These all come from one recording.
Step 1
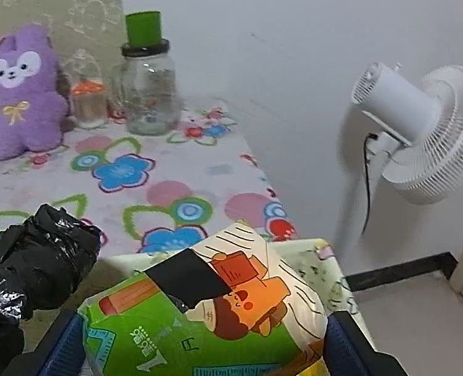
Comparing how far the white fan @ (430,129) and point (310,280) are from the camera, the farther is the white fan @ (430,129).
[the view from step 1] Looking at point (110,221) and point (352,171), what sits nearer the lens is point (110,221).
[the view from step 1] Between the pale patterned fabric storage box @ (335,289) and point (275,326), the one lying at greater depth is the pale patterned fabric storage box @ (335,289).
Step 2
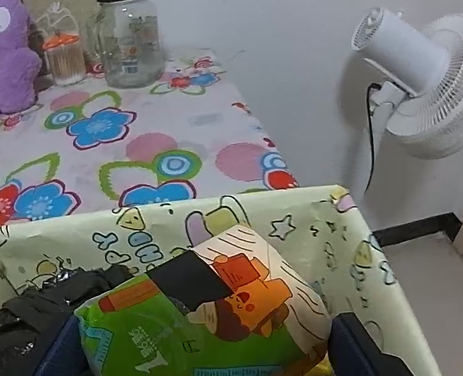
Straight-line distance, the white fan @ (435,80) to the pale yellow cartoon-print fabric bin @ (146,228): 22.9 inches.
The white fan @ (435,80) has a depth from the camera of 21.9 inches.
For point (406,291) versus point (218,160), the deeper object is point (406,291).
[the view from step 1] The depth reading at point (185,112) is 25.5 inches.
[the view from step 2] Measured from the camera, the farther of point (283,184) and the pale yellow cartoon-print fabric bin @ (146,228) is point (283,184).
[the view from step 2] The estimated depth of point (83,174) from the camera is 13.9 inches.
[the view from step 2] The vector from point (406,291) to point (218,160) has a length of 39.2 inches.
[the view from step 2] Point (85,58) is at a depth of 22.0 inches.
